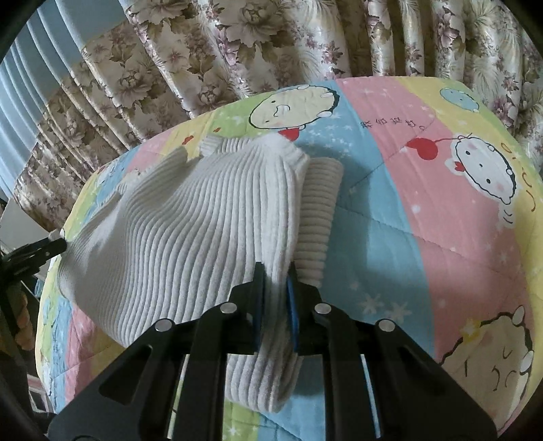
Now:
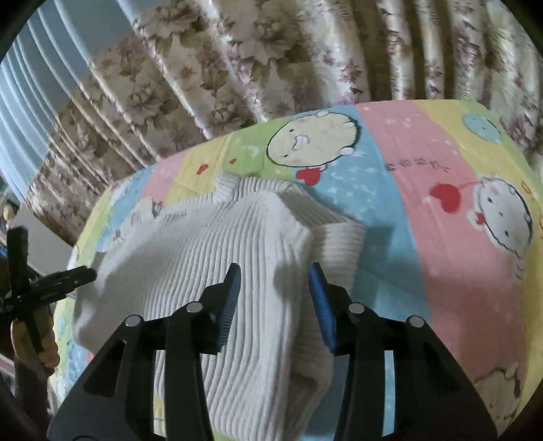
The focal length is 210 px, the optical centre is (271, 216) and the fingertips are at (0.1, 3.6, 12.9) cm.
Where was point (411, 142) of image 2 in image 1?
[387, 107]
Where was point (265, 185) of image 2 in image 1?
[247, 142]
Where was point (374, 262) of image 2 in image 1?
[354, 201]
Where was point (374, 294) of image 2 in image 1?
[355, 228]
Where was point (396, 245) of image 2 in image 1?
[375, 186]
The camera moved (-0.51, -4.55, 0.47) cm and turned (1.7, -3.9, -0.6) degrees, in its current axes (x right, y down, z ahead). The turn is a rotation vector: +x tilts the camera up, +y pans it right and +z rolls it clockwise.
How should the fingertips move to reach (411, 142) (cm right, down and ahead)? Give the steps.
Same point in image 1: (387, 107)
Lens distortion: too large to triangulate
Depth ≈ 21.3 cm
Right of the camera ≈ 17.8 cm
Down from the camera ≈ -9.4 cm
Offset = (right, down, depth) − fingertips = (17.8, -9.4, 21.3) − (0.1, 3.6, 12.9) = (17.7, -13.0, 8.4) cm
If I closed now, would that point be between the fingertips? no
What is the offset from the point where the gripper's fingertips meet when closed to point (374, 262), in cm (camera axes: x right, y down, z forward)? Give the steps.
Same point in image 1: (354, 201)
Lens distortion: too large to triangulate
Depth ≈ 15.5 cm
Right of the camera ≈ 8.4 cm
Down from the camera ≈ 3.8 cm
Offset = (right, down, depth) − fingertips = (8.4, 3.8, 15.5) − (0.1, 3.6, 12.9) = (8.3, 0.2, 2.6) cm
If I closed now, would that point be between the fingertips? no
